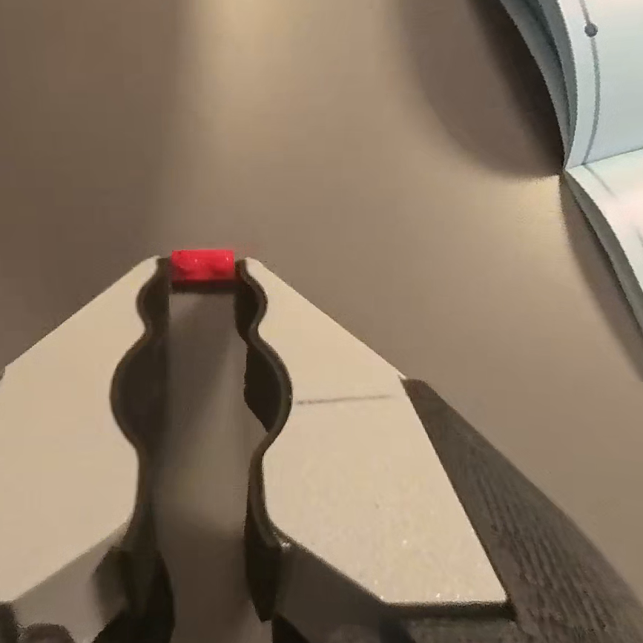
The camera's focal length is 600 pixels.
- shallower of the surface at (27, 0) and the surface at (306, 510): surface at (306, 510)
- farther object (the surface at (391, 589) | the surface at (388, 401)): surface at (388, 401)
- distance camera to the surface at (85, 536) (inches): 3
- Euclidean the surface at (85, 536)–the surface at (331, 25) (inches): 6
